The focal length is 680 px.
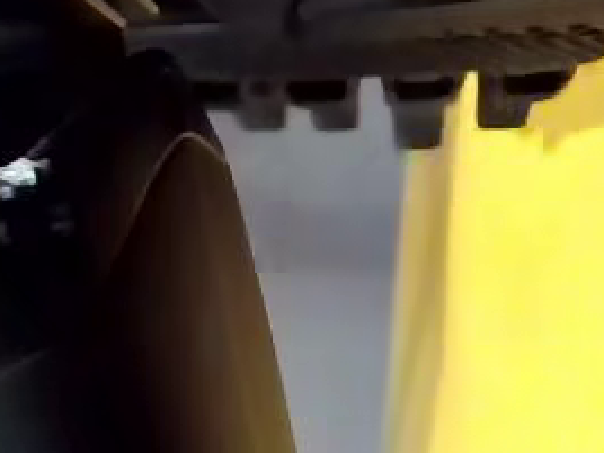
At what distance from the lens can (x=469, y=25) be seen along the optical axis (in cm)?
8.0

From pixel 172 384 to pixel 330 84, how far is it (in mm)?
47

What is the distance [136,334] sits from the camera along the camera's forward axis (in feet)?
0.19

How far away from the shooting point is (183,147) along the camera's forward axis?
67 millimetres

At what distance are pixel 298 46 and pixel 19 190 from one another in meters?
0.04

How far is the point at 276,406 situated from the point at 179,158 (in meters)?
0.04

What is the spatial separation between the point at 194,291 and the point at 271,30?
0.03m

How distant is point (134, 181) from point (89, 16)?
0.02 meters

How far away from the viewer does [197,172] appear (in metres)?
0.07

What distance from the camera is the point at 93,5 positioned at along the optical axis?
0.229ft

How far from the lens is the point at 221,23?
75 millimetres

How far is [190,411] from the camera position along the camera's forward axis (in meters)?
0.06

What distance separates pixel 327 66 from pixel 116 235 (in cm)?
4.2

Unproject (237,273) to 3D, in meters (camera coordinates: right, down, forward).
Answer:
(-0.007, 0.005, 0.078)

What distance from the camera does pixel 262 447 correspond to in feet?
0.25

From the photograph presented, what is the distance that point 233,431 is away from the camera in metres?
0.07

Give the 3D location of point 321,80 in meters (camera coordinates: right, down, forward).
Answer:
(0.003, -0.020, 0.090)

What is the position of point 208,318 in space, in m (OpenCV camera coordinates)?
(-0.009, 0.009, 0.069)
